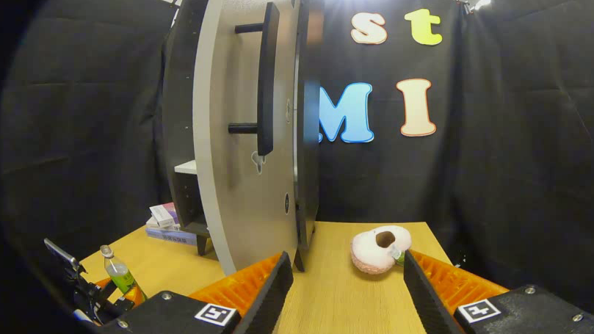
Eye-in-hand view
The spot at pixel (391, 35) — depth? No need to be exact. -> 83 cm.
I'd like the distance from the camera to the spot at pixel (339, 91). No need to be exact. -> 92 cm.
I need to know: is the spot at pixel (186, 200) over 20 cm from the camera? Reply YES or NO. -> YES.
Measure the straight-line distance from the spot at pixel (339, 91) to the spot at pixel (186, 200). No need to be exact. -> 74 cm.
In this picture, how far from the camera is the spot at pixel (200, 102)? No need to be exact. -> 14 cm.
